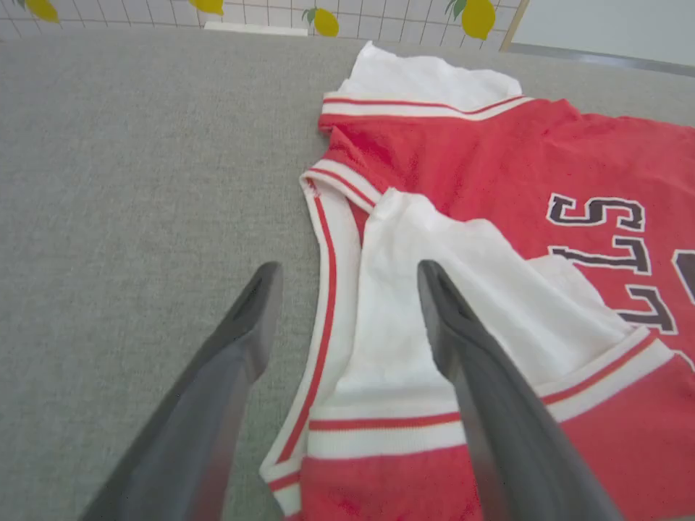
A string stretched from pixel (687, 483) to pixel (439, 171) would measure 18.6 cm.
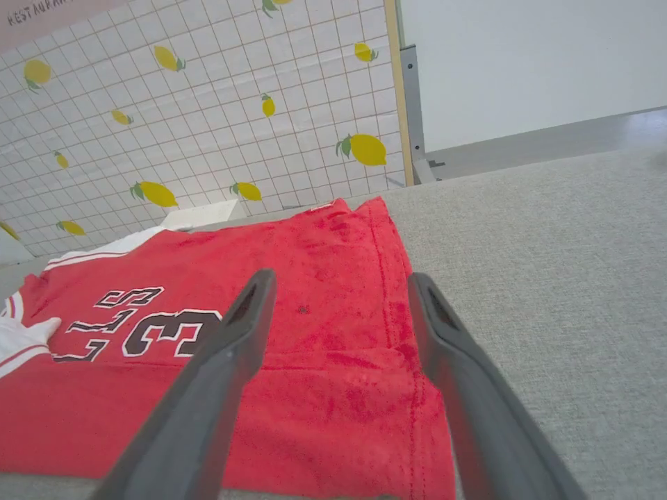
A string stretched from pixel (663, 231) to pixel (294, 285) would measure 27.3 cm.
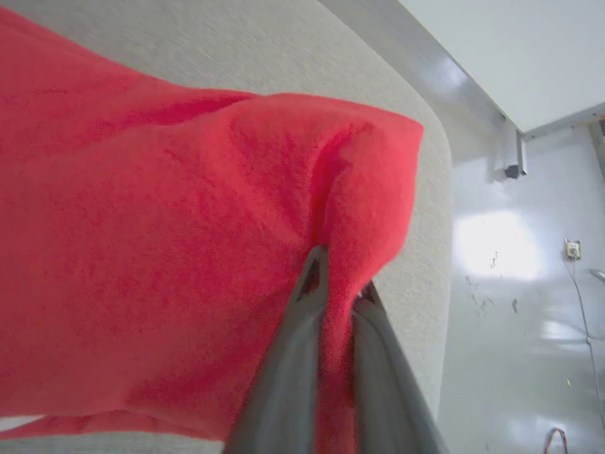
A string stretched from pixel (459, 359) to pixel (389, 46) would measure 105.8 cm.
